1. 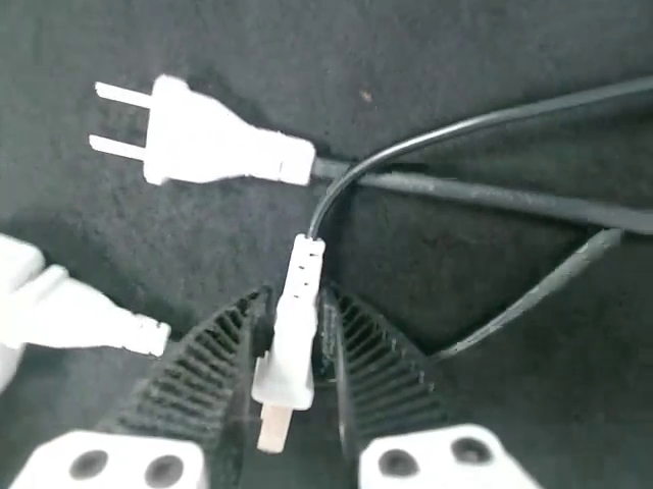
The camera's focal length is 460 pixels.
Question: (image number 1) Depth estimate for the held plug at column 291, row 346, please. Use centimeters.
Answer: 11.9

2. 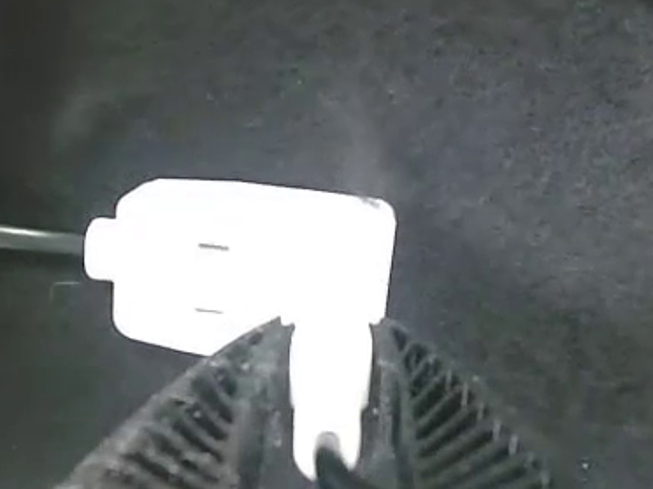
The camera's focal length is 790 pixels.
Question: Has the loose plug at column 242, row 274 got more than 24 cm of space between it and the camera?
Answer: No

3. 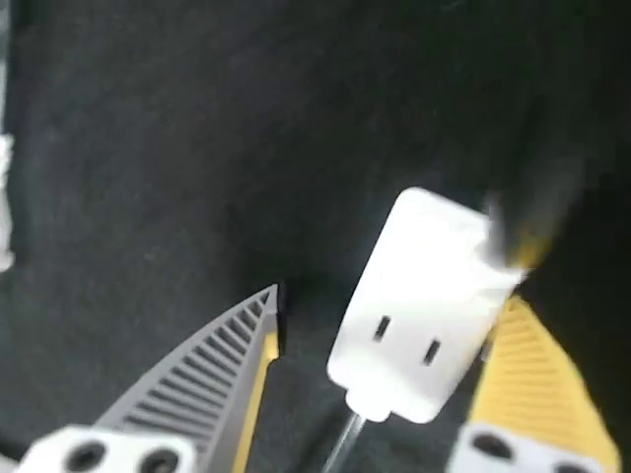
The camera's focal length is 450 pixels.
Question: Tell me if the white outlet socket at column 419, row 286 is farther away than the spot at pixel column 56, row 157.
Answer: No

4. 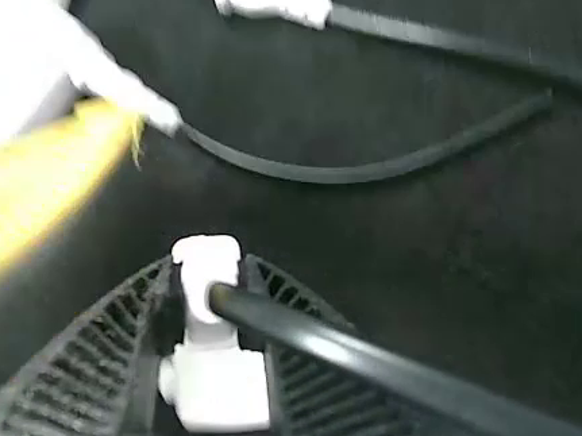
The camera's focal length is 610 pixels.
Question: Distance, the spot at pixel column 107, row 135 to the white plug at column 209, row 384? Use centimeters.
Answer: 5.9

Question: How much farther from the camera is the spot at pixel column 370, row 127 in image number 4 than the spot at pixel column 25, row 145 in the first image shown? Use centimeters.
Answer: 7.2

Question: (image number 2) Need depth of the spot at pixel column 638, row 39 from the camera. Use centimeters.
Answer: 14.1

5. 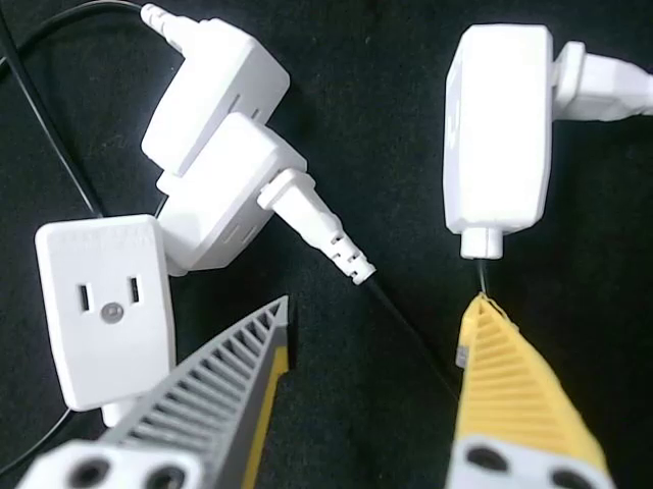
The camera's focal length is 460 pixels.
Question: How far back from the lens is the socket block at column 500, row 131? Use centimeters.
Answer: 10.6

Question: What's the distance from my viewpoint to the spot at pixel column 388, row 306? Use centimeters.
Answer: 14.0

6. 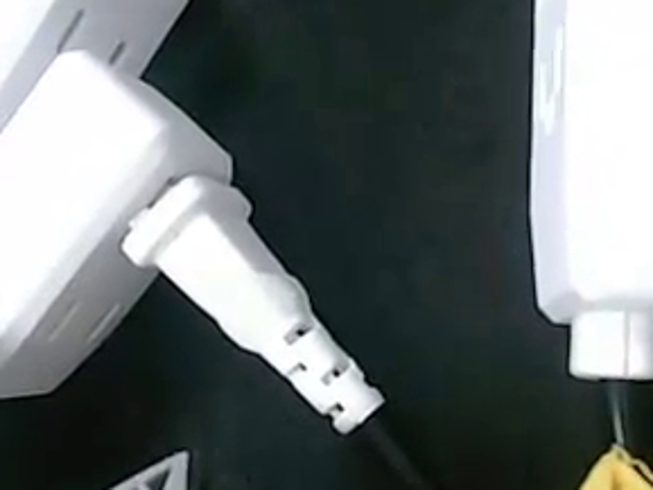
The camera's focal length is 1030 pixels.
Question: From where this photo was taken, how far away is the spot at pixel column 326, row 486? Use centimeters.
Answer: 14.3

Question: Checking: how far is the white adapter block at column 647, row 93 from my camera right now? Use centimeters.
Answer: 11.1

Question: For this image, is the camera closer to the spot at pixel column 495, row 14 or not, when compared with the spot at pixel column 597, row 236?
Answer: No

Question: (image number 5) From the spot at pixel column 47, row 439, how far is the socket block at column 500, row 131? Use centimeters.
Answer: 18.7

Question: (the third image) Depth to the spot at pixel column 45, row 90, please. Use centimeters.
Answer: 13.3

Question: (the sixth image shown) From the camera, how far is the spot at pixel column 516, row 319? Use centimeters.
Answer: 14.1

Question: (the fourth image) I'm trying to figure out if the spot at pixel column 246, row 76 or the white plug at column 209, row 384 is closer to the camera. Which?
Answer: white plug at column 209, row 384

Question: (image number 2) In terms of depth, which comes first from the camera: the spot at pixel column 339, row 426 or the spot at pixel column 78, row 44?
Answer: spot at pixel column 339, row 426

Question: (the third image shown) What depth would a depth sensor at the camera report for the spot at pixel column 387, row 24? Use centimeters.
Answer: 11.0

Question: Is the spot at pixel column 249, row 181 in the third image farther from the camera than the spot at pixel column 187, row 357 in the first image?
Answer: Yes

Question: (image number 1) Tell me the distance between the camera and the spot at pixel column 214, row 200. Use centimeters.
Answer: 12.7

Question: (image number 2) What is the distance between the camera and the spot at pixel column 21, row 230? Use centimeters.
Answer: 16.1

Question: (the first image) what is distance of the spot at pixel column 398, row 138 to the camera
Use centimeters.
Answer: 11.4

